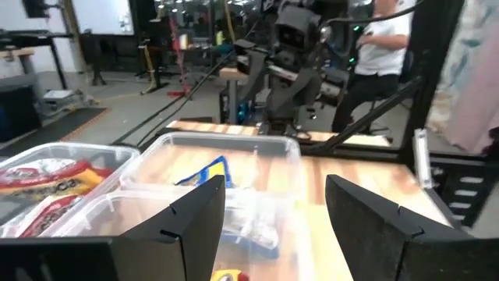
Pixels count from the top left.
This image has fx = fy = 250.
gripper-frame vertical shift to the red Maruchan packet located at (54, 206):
Down by 121 millimeters.
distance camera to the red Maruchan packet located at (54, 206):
303 millimeters.
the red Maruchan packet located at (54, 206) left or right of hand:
Left.
